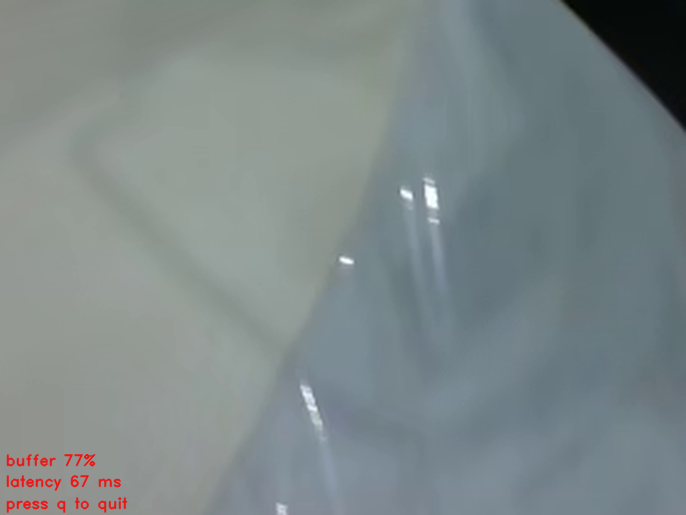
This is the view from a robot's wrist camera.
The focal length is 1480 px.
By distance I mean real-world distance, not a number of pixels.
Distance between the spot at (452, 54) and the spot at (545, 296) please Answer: 0.064 m.
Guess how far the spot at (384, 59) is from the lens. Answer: 0.336 m.
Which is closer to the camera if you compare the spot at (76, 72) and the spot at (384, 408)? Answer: The spot at (384, 408).
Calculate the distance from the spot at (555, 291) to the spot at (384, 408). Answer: 0.042 m.
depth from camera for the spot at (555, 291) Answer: 0.298 m.
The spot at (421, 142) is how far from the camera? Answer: 0.323 m.
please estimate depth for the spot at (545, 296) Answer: 0.298 m.
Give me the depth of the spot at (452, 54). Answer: 0.329 m.
